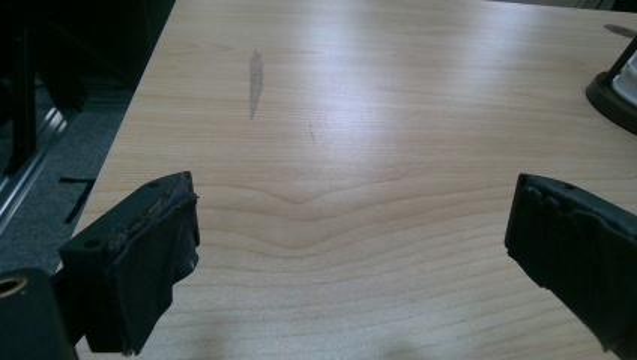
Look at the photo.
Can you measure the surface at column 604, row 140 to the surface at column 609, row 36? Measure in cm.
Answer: They're about 27.9 cm apart.
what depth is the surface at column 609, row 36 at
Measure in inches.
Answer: It's roughly 15.9 in from the lens.
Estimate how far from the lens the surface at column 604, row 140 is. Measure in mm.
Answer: Close to 230 mm.
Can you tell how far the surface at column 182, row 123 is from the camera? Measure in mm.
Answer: Estimated at 187 mm.
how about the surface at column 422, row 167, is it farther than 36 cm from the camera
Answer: no
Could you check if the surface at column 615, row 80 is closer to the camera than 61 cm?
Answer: yes
